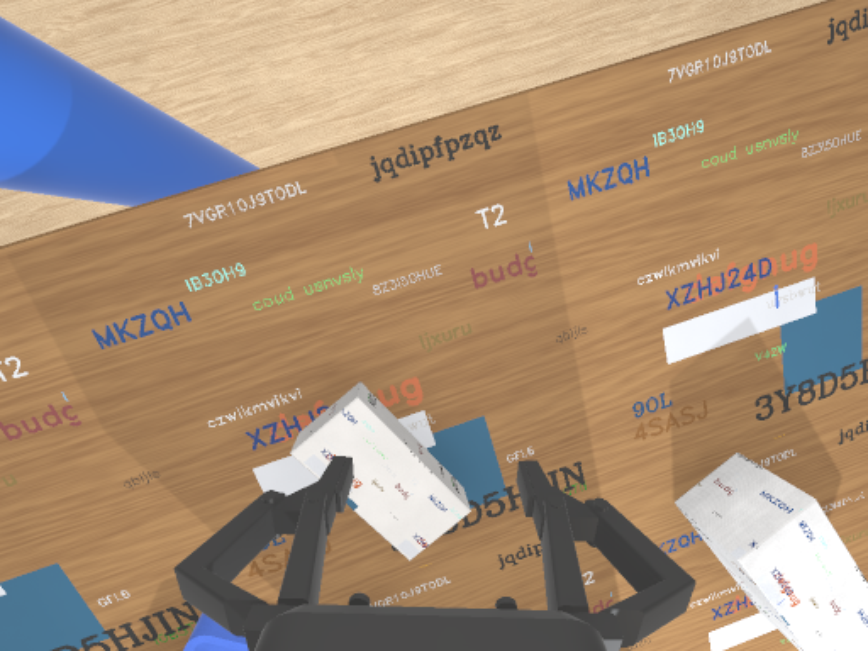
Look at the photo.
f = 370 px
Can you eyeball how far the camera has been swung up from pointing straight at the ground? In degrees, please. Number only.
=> 15
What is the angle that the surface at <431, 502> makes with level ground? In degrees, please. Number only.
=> 0
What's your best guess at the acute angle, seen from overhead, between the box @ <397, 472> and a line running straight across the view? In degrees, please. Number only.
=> 51
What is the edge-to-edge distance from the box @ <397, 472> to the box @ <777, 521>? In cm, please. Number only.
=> 16.9
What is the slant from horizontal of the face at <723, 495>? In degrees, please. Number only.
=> 90
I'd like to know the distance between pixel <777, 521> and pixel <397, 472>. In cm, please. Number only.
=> 24.4
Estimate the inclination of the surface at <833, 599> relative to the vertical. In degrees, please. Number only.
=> 90
